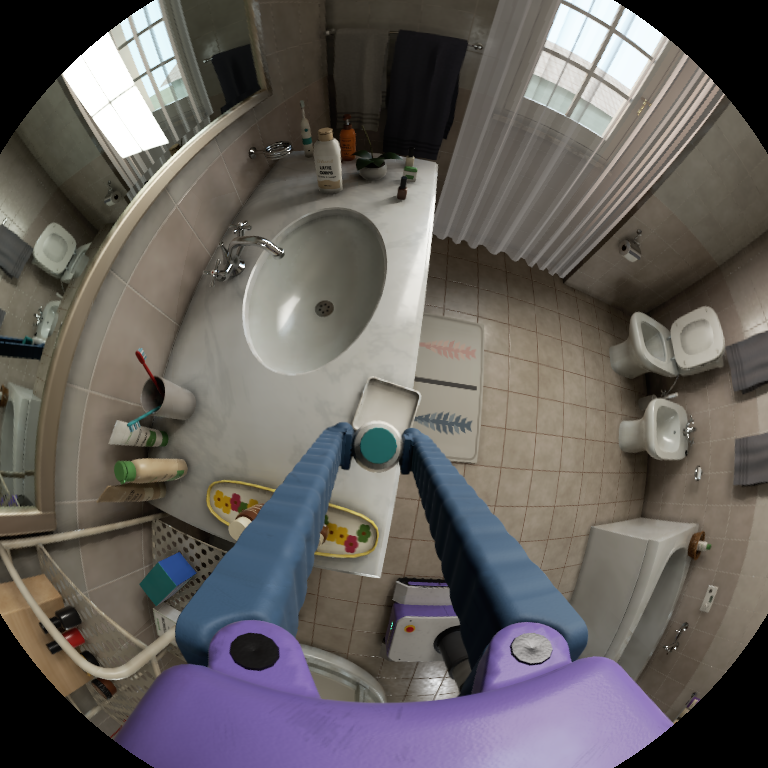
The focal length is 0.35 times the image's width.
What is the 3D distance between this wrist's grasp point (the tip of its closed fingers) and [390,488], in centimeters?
19.2

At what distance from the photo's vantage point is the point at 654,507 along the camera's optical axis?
1076 mm

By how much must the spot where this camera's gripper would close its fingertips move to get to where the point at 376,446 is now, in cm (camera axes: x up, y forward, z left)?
(1.6, -6.1, -0.2)

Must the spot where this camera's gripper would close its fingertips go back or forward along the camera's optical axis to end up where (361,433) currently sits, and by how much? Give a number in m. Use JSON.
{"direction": "back", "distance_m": 0.032}

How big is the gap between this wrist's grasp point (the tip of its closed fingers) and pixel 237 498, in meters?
0.32

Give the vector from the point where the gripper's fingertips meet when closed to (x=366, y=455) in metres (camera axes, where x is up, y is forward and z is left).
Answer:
(0.008, -0.064, 0.007)

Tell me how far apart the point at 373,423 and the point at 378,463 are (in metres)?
0.05

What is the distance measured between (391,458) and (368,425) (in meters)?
0.05

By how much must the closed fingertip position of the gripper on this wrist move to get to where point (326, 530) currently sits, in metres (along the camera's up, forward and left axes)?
(-0.171, 0.099, 0.087)

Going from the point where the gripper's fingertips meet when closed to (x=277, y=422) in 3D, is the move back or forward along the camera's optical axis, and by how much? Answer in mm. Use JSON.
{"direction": "forward", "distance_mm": 168}

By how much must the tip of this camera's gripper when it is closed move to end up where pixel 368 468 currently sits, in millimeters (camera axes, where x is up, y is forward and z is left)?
(-13, -37, 7)

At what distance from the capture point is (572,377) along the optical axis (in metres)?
1.37

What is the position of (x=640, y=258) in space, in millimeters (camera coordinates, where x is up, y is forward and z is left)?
(793, 1015, -1621)

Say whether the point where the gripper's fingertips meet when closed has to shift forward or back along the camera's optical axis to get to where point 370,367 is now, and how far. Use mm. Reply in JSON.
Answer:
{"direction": "forward", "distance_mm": 202}

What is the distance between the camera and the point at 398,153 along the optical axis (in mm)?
1006

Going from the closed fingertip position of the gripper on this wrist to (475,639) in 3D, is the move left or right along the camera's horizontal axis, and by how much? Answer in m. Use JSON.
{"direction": "right", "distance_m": 0.035}

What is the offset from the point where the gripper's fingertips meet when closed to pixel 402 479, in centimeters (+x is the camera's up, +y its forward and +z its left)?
(-37.1, 89.8, -9.4)

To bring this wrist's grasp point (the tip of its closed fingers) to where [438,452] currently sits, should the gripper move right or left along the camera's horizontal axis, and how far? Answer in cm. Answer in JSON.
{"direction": "right", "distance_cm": 5.5}

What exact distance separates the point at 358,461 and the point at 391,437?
0.05 m

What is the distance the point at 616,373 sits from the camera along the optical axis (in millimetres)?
1412
